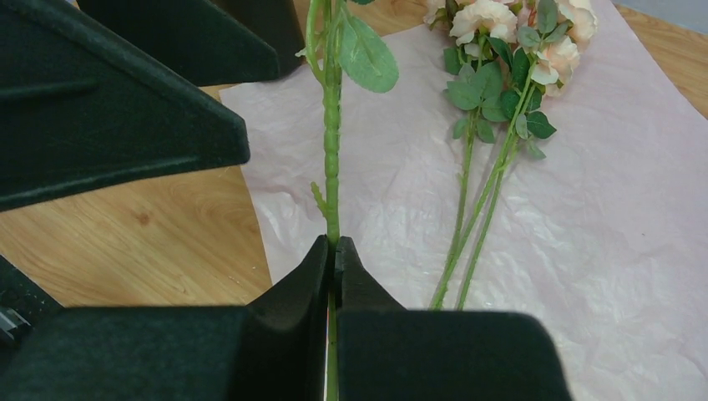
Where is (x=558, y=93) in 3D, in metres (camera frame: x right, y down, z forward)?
(0.249, -0.125, 0.425)

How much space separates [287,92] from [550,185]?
1.087 feet

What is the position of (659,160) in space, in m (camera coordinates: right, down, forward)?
(0.348, -0.042, 0.401)

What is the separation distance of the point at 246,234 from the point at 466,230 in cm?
23.4

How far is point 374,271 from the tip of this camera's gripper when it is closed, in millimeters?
227

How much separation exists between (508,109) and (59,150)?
40.3cm

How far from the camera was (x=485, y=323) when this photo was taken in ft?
0.106

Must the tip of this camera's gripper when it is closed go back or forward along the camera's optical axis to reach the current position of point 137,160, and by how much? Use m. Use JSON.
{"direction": "back", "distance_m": 0.060}

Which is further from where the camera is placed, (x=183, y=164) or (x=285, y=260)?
(x=285, y=260)

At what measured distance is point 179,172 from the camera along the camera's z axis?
3.65 inches

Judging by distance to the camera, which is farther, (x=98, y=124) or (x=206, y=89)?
(x=206, y=89)

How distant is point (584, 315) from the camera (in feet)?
1.114

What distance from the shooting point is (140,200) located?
0.410 metres

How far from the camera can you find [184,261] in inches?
15.00

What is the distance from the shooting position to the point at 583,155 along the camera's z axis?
0.408 meters

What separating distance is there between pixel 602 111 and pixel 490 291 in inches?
10.56

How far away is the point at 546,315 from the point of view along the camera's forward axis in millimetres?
344

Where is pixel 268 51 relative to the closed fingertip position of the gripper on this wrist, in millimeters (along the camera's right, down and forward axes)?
(-31, -86, 12)

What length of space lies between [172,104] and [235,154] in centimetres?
1.8

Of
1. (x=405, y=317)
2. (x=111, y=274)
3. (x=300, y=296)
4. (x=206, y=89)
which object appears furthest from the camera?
(x=206, y=89)

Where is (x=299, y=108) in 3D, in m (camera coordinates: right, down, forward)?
(-0.064, -0.113, 0.447)

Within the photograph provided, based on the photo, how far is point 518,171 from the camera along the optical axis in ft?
1.322

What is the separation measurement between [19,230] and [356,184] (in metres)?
0.383

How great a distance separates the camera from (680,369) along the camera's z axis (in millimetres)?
308

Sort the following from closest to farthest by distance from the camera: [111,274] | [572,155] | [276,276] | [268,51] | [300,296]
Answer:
1. [300,296]
2. [268,51]
3. [276,276]
4. [111,274]
5. [572,155]

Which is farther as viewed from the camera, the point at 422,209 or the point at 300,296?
the point at 422,209

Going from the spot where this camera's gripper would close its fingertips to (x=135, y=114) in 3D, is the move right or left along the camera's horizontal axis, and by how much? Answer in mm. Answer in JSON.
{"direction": "left", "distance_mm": 45}
